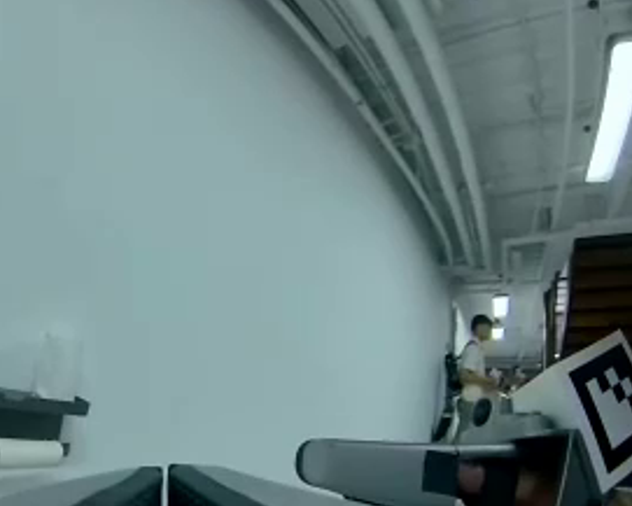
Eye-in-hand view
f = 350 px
Does the surface at <432, 378> lie farther from the camera than the surface at <92, 227>? Answer: yep
Does the surface at <227, 159> lie farther from the camera than the surface at <364, 1>? Answer: nope
Does the surface at <115, 390> lie farther from the camera than the surface at <215, 171>? Answer: nope
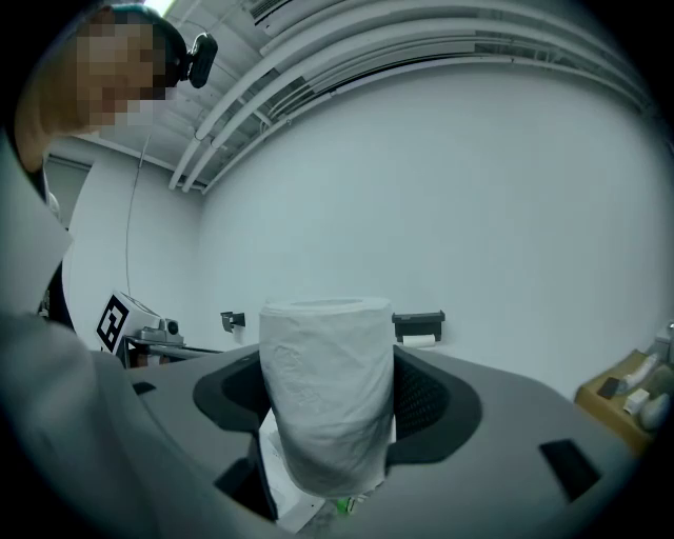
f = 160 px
Does the surface at <230, 227> lie farther from the camera than the surface at <451, 274>? Answer: yep
Does the surface at <238, 343> lie farther from the camera than the surface at <311, 167>? Answer: yep
Does the surface at <455, 307> lie farther from the camera than the surface at <213, 146>? Answer: nope
